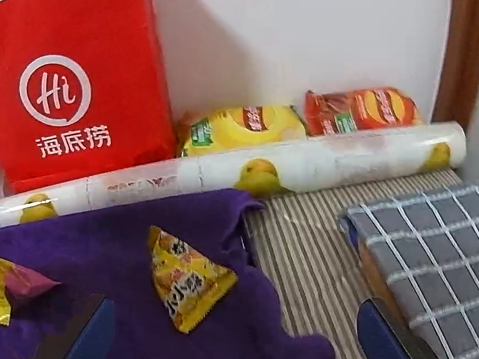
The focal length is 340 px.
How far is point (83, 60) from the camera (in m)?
0.291
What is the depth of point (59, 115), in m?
0.325
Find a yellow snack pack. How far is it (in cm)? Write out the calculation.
Location: (237, 127)
Edges: (181, 137), (299, 118)
Size in pixels = sqrt((299 - 181)^2 + (137 - 118)^2) = 120 px
Physical size: about 15.8 cm
Depth = focal length * physical size / size in pixels = 340 * 15.8 / 120 = 44.8 cm
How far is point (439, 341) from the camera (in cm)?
20.5
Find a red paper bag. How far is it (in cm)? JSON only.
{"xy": [59, 65], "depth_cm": 28.7}
